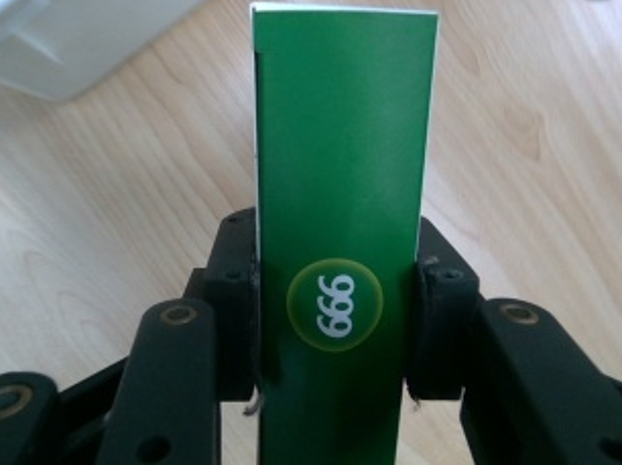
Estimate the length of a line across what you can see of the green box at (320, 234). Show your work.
Real size ~ 2.9 cm
Endpoints: (259, 234), (417, 234)
Size in pixels = 417 - 259 = 158 px
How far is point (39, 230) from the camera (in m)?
0.251
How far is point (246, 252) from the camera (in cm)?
8.8
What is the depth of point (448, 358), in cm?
7.8
